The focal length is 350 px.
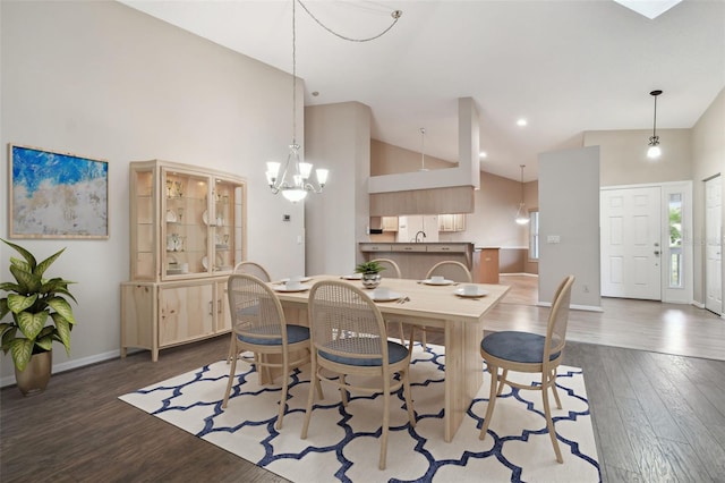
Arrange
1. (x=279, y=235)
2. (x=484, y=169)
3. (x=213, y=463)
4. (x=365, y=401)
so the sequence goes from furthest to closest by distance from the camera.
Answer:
1. (x=484, y=169)
2. (x=279, y=235)
3. (x=365, y=401)
4. (x=213, y=463)

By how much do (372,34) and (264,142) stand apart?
1953 mm

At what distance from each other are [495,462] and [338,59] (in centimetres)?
462

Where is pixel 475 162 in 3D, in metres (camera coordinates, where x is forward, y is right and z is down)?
(5.77, 1.87, -1.30)

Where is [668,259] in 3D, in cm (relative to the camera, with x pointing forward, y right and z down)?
(595, 524, 30)

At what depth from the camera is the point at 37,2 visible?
2852 mm

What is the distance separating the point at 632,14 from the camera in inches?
127

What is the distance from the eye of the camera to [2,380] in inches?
105

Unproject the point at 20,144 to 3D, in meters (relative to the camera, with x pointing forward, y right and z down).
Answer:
(2.77, -2.71, -0.77)

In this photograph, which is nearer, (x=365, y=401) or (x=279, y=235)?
(x=365, y=401)

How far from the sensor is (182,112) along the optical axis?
390 cm

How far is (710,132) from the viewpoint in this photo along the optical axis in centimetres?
497

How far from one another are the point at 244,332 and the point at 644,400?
2.74m

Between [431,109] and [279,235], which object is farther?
[431,109]

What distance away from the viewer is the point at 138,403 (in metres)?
2.41

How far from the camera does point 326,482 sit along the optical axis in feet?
5.26

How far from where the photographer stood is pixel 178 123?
12.7 feet

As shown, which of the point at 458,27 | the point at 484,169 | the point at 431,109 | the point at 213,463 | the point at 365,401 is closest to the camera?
the point at 213,463

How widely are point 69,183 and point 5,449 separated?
2.11 m

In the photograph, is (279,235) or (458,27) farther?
(279,235)

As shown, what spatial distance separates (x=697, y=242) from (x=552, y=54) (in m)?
4.20

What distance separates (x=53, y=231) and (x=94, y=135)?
941 millimetres

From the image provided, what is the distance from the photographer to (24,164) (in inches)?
110
